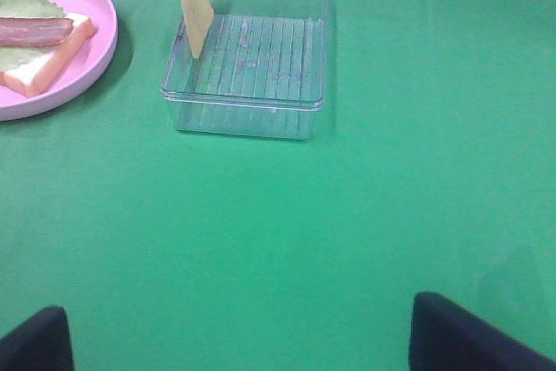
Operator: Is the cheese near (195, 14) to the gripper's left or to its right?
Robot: Left
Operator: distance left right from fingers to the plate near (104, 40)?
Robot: 11.8 centimeters left
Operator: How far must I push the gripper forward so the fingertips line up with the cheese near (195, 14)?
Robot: Roughly 42.0 centimeters
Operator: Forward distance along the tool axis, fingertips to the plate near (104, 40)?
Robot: Roughly 42.2 centimeters
